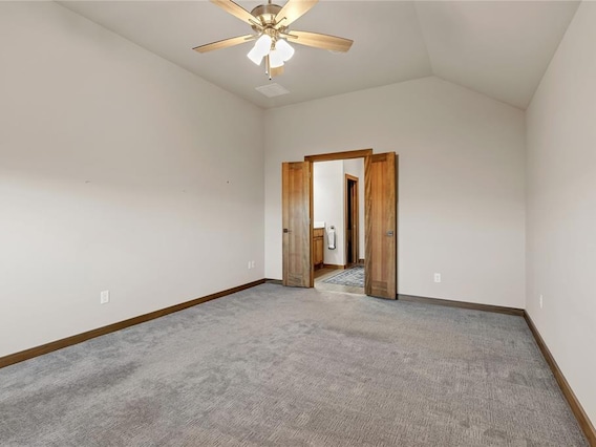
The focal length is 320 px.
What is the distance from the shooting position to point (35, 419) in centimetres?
181

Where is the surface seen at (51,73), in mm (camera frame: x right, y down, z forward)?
(-2168, -1317, 2745)

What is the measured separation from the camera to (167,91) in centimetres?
380

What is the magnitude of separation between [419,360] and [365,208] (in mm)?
2485

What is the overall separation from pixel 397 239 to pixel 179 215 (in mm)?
2957

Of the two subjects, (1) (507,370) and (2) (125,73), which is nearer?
(1) (507,370)

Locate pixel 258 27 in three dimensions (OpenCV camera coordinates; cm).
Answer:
(-29, -143, 230)

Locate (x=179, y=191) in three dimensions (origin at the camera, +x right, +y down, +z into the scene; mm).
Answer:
(-1493, -405, 3960)

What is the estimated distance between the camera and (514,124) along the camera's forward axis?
3804mm

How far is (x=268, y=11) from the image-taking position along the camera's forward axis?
220 cm

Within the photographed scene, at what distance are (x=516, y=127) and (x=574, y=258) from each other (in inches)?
97.3

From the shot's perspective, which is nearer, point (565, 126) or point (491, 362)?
point (565, 126)

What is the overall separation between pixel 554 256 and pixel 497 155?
1891 mm

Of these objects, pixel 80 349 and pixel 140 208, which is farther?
pixel 140 208

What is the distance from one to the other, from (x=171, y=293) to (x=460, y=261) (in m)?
3.68

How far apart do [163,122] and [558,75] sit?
3.78m

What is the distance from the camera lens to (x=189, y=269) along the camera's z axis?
4.09 metres

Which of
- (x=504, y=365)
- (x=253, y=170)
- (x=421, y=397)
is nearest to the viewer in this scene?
(x=421, y=397)

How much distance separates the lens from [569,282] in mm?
2066

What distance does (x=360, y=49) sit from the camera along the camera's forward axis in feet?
11.5

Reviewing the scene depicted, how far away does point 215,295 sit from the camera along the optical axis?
447 cm

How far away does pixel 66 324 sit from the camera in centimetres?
284

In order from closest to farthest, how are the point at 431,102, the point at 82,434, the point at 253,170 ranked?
the point at 82,434
the point at 431,102
the point at 253,170
